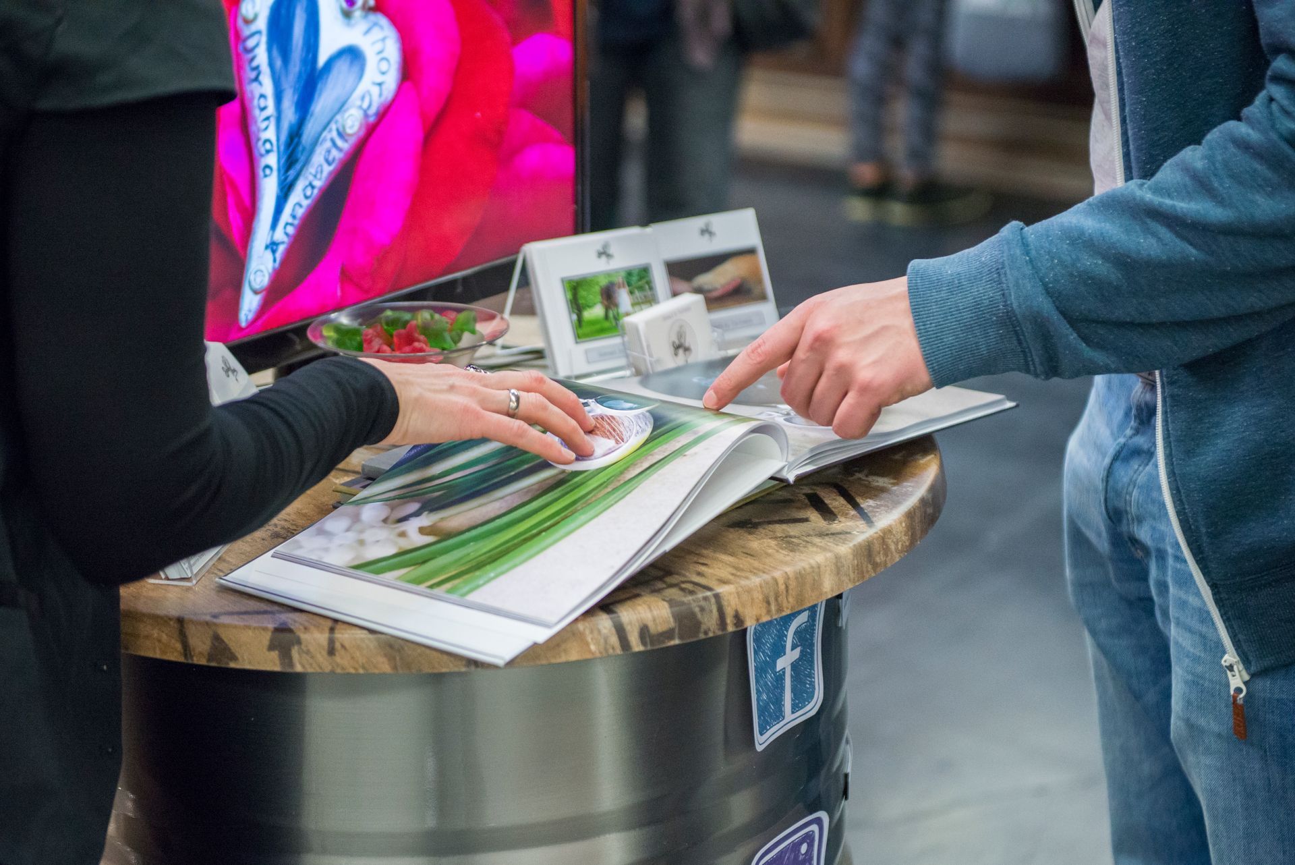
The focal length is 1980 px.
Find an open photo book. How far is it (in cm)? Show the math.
Pixel: (545, 517)
Endpoints: (222, 581), (1005, 400)
Apparent size = √((1005 − 222)² + (581 − 400)²) = 804 px
Physical size ≈ 53.1 cm
Distance from the camera = focal length × physical size ÷ apparent size = 1980 × 53.1 ÷ 804 = 130.8 cm
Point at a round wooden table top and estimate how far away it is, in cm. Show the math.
Pixel: (633, 618)
Endpoints: (122, 644), (938, 514)
Apparent size = √((938 − 122)² + (644 − 514)²) = 826 px
Physical size ≈ 53.9 cm
Distance from the camera = focal length × physical size ÷ apparent size = 1980 × 53.9 ÷ 826 = 129.2 cm
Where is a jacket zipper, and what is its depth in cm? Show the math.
Pixel: (1197, 575)
Endpoints: (1155, 373), (1244, 738)
Apparent size = √((1244 − 1155)² + (738 − 373)²) = 376 px
Physical size ≈ 26.4 cm
Distance from the camera = focal length × physical size ÷ apparent size = 1980 × 26.4 ÷ 376 = 139.0 cm
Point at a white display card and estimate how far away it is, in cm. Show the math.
Pixel: (592, 294)
Endpoints: (553, 372), (627, 228)
Apparent size = √((627 − 553)² + (372 − 228)²) = 162 px
Physical size ≈ 14.0 cm
Distance from the camera = focal length × physical size ÷ apparent size = 1980 × 14.0 ÷ 162 = 171.1 cm
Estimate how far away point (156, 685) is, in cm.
133.5
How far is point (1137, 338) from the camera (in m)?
1.373
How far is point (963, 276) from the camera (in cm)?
139.7
